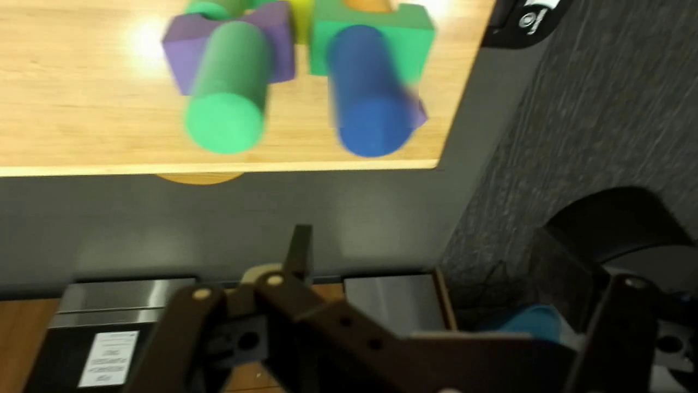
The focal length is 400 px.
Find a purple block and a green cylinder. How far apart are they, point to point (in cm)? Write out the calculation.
Purple block: pixel (190, 30), depth ≈ 24.0 cm
Green cylinder: pixel (224, 120), depth ≈ 18.0 cm
Offset across the image ≈ 7.6 cm
Depth offset = 24.0 − 18.0 = 6.0 cm
Total distance = √(offset across the image² + depth offset²) = √(7.6² + 6.0²) = 9.7 cm
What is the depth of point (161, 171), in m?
0.55
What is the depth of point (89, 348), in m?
2.07
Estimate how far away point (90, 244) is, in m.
2.08
